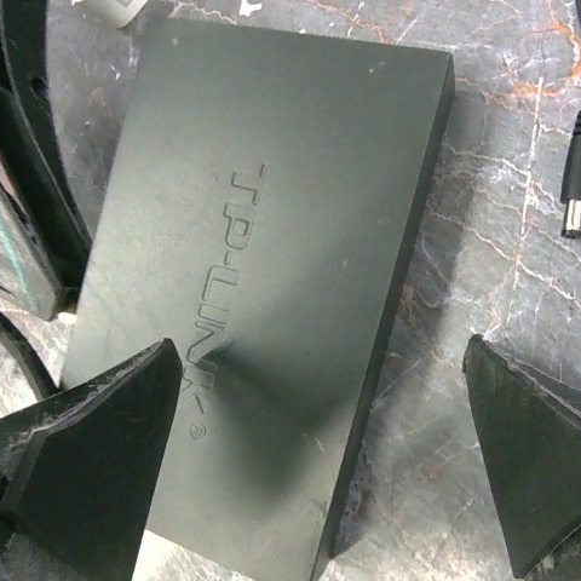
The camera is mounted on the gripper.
Along where the gripper points, the separation between its tips and the black box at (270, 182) is 4.1 cm.
With the gripper as reference, the black box sits to the left.
